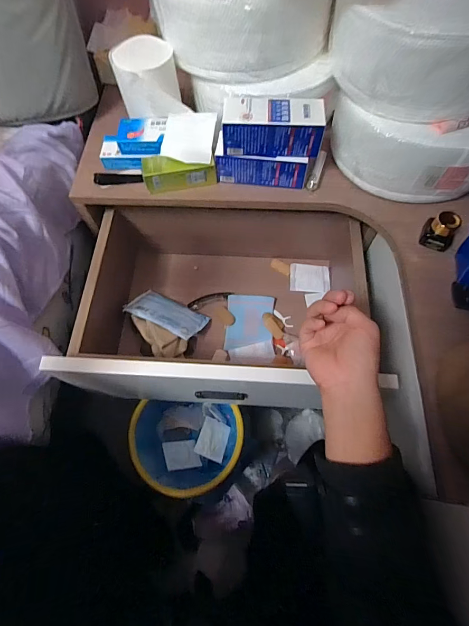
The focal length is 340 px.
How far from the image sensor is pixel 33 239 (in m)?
0.490

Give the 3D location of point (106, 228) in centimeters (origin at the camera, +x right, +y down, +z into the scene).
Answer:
(-22.0, -14.6, 57.7)

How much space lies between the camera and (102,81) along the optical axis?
24.88 inches

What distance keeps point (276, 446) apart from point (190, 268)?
1.528 ft

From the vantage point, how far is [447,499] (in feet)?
1.162

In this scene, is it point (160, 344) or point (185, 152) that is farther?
point (160, 344)

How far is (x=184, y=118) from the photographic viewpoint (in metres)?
0.514

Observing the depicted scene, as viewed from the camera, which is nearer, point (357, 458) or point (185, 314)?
point (357, 458)

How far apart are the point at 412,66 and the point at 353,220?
21.8cm

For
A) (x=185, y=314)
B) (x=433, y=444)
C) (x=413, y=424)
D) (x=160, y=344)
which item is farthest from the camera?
(x=185, y=314)

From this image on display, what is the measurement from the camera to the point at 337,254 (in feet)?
2.198

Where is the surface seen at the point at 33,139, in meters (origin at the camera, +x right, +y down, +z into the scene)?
(-0.317, -0.274, 0.529)

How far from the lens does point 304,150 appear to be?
1.552 feet

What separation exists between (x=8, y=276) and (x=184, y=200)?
280mm

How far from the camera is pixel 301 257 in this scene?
71.1 centimetres

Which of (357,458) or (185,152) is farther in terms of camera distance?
(185,152)

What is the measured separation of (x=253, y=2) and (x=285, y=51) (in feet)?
0.268

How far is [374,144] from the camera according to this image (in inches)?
17.77

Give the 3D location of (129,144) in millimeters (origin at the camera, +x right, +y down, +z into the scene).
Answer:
(-160, -257, 511)

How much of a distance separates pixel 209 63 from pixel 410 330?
450 mm

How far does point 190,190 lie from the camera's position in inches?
21.11

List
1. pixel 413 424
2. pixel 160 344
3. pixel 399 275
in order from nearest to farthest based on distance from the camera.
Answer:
pixel 413 424 → pixel 399 275 → pixel 160 344

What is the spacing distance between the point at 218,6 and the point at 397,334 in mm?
477
